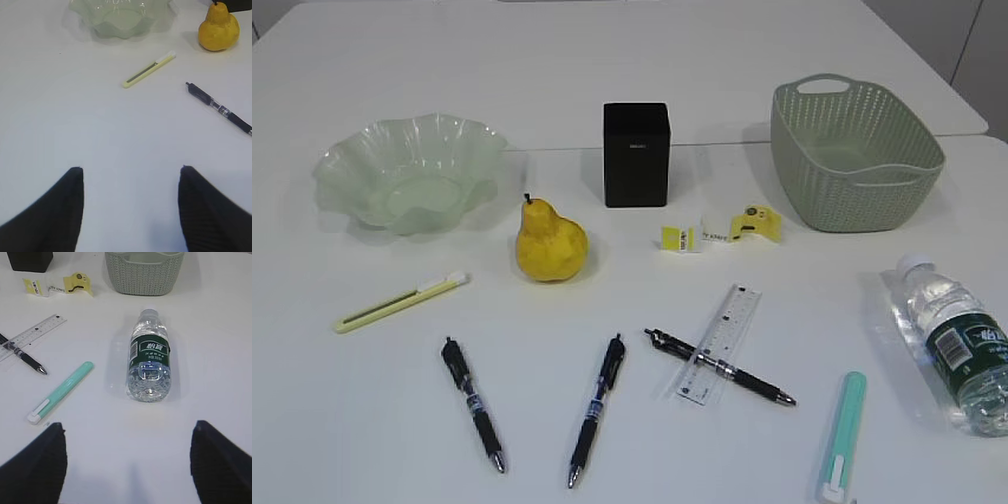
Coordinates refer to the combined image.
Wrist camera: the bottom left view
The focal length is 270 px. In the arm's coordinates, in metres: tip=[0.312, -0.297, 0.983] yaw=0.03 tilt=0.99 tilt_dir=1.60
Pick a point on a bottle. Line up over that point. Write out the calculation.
Bottle: at (150, 357)
Going straight down, the gripper lands at: (121, 500)
Error right in the image: about 0.038 m
Error up in the image: about 0.171 m
Image right, in the arm's axes = (cos(yaw), sin(yaw)) = (cos(0.03), sin(0.03)) = (1.000, 0.030)
Image up, in the arm's axes = (-sin(yaw), cos(yaw)) = (-0.030, 1.000)
Move = error right * image right + error up * image up = 0.038 * (1.000, 0.030) + 0.171 * (-0.030, 1.000) = (0.033, 0.172) m
Goal = tip + move = (0.312, -0.297) + (0.033, 0.172) = (0.345, -0.125) m
Length of the move = sqrt(0.033^2 + 0.172^2) = 0.175 m
Lined up before the move (within 0.02 m)? 0.175 >= 0.02, so no
